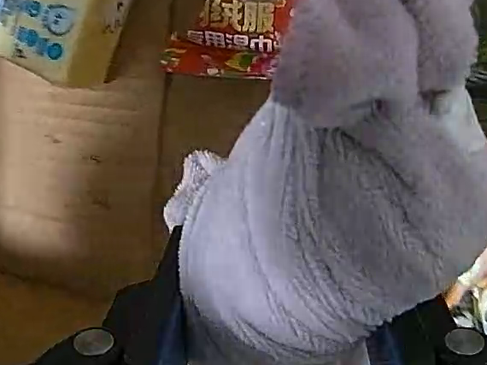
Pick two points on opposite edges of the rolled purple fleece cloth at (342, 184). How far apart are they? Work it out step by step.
True size ≈ 4.3 cm
Endpoints: (244, 127), (474, 261)
Size in pixels = √((474 − 244)² + (261 − 127)²) = 266 px
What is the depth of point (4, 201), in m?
0.26
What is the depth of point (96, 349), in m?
0.07
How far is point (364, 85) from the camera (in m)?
0.07
